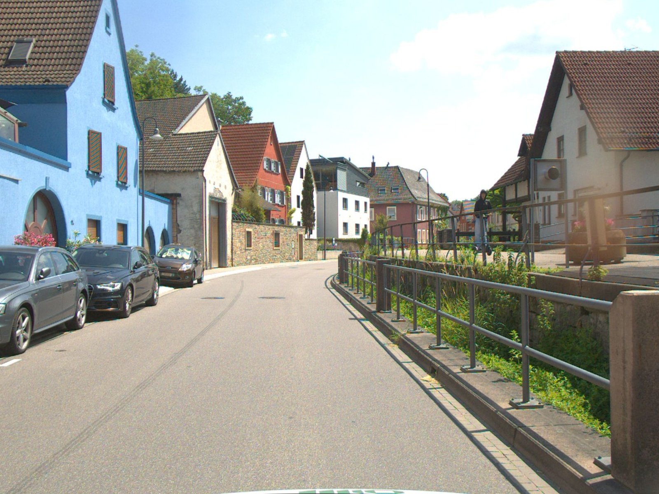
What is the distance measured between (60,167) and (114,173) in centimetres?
581

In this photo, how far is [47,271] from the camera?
10017 millimetres

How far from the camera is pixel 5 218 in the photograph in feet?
56.0

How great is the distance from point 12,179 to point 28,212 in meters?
1.37

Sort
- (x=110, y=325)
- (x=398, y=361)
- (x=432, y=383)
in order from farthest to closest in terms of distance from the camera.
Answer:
(x=110, y=325) > (x=398, y=361) > (x=432, y=383)

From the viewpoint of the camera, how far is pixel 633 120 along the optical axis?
93.4ft

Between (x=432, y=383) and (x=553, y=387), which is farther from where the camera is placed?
(x=432, y=383)

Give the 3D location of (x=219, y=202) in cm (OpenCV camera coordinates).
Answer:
(-694, -268, 4178)

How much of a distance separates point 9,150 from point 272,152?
41.7 meters

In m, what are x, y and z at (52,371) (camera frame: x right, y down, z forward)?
(-3.38, 1.44, 8.06)

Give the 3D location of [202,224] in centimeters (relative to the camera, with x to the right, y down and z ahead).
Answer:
(-738, -127, 3833)

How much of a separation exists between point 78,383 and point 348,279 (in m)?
16.7

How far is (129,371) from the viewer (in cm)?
808

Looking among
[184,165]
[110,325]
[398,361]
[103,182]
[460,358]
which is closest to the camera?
[460,358]

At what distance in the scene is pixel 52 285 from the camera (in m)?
10.5

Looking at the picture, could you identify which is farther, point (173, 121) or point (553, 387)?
point (173, 121)

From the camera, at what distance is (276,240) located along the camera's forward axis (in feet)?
174

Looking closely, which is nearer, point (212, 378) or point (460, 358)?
point (212, 378)

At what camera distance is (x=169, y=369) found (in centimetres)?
820

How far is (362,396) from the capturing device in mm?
6910

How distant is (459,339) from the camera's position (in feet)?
31.7

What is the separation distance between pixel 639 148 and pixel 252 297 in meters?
17.2

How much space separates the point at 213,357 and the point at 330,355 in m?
1.65
